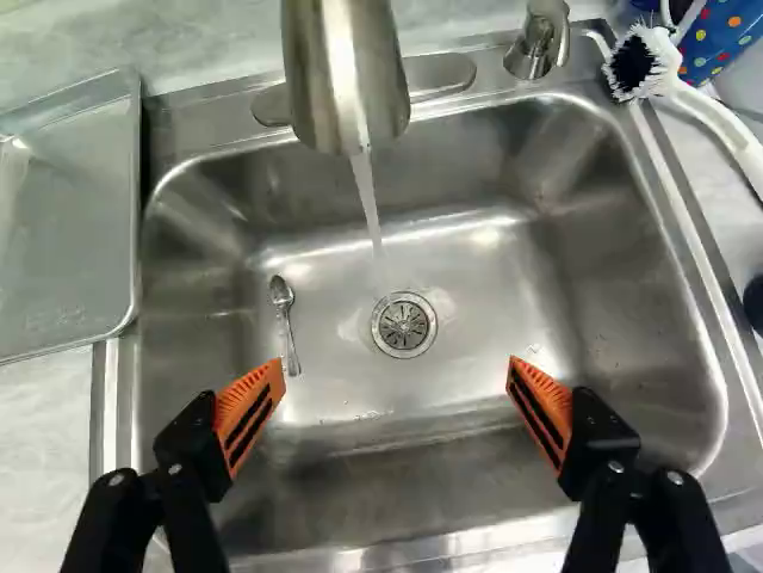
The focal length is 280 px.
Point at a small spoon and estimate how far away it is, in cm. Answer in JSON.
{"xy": [286, 324], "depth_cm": 48.7}
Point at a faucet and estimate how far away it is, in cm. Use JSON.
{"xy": [346, 78], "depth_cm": 10.3}
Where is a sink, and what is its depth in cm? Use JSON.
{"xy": [478, 324], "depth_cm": 48.1}
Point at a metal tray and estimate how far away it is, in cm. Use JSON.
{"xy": [64, 226], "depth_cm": 30.7}
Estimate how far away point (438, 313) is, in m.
0.491
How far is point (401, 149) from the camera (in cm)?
35.9
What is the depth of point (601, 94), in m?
0.315
